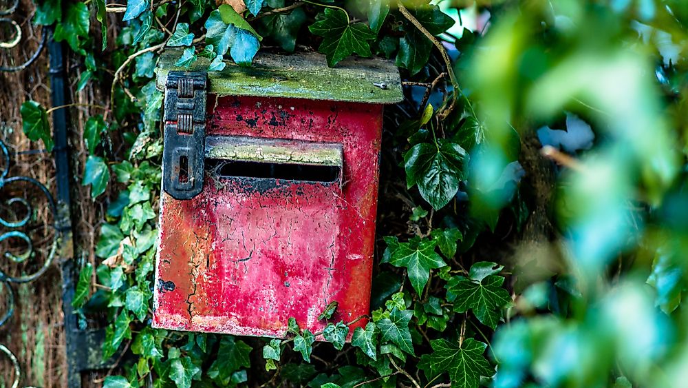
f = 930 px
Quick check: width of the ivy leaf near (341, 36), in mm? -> Roughly 79 millimetres.
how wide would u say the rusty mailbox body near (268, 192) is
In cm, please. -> Around 25.4 centimetres across.
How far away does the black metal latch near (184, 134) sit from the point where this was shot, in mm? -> The black metal latch near (184, 134) sits about 1046 millimetres away.
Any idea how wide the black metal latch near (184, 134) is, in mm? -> Best guess: 46 millimetres.
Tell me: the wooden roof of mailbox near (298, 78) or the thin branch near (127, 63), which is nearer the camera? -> It's the wooden roof of mailbox.
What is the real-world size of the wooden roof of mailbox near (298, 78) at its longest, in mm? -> Around 281 millimetres, longest side.
